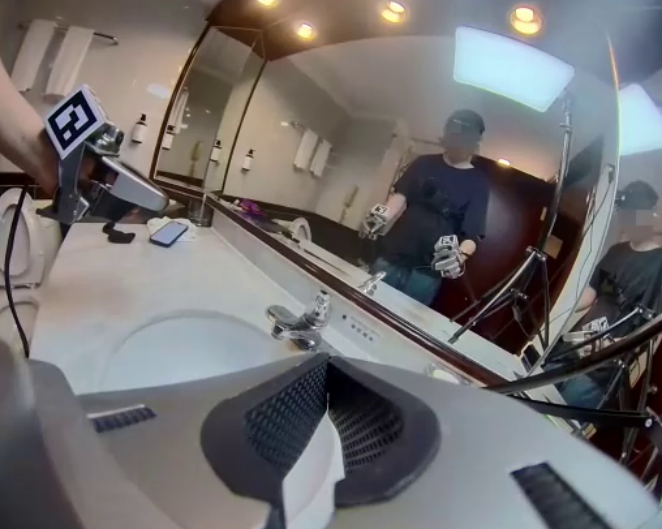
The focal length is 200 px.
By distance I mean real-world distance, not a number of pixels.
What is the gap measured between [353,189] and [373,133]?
2.030 ft

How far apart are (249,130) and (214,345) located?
1461 millimetres

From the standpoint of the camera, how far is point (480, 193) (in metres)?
0.79

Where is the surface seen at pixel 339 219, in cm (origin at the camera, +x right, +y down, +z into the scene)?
(9.0, -47.3, 201.2)

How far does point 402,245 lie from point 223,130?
4.556 feet

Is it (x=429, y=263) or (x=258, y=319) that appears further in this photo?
(x=429, y=263)

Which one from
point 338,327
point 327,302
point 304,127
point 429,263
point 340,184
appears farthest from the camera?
point 340,184

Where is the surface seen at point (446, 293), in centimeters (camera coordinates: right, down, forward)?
(77.8, 20.2, 119.9)

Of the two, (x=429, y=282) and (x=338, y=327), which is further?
(x=429, y=282)

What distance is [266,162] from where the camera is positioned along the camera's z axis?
140.7 cm

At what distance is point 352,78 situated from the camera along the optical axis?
126.3cm

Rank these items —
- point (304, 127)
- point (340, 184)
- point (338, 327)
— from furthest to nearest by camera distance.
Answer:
point (340, 184), point (304, 127), point (338, 327)

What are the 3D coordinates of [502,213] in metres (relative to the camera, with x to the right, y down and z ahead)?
(1.247, -0.366, 1.118)

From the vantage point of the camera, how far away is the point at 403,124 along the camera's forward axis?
161.2 cm

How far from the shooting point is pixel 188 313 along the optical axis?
0.36 m

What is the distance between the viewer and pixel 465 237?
2.708 ft

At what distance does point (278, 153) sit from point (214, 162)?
20.47 inches

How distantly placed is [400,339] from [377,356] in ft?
0.25

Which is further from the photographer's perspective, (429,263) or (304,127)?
(304,127)

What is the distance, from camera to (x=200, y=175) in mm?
1179

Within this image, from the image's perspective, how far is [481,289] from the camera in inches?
49.74

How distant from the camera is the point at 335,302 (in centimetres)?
48.6

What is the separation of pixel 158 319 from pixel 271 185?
1.49m
